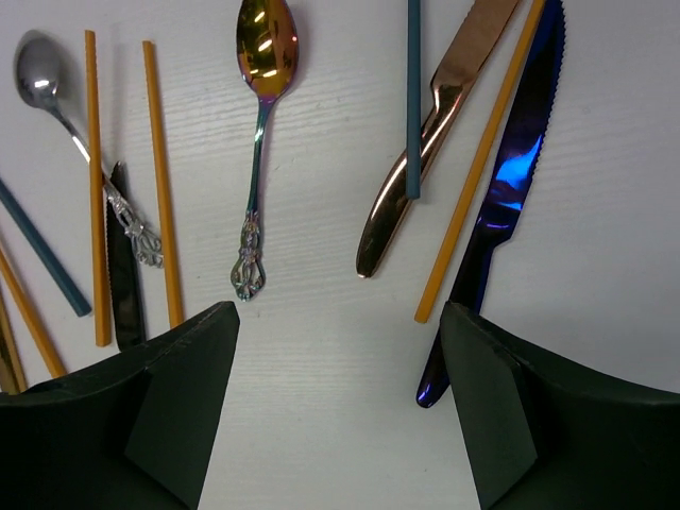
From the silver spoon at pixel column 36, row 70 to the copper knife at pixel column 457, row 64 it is 23.7 cm.
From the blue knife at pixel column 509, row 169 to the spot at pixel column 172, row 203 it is 18.6 cm.
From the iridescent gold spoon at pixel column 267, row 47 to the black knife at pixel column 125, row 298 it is 17.0 cm.
